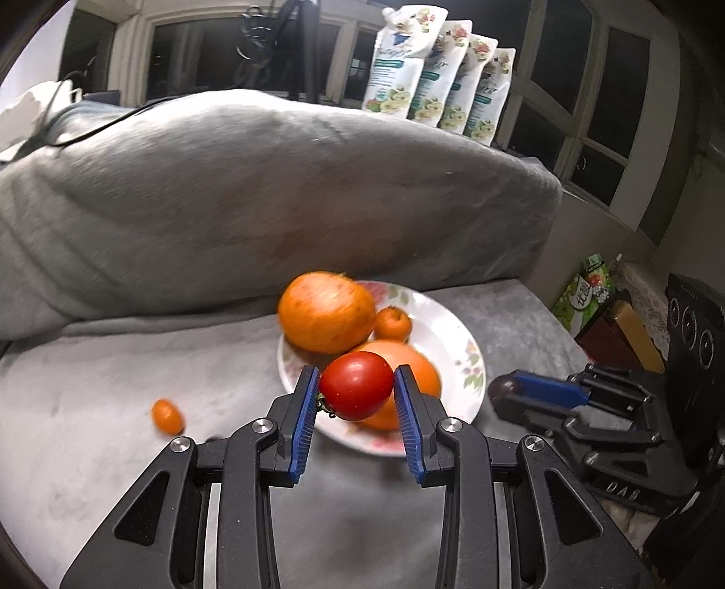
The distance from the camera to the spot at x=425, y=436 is 7.4 cm.
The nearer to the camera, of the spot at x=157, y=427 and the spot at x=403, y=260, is the spot at x=157, y=427.
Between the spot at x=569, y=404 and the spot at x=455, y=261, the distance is 24.0 cm.
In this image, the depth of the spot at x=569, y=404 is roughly 13.3 cm.
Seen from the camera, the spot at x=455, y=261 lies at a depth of 34.1 cm.
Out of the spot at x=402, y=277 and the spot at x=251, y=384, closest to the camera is the spot at x=251, y=384.
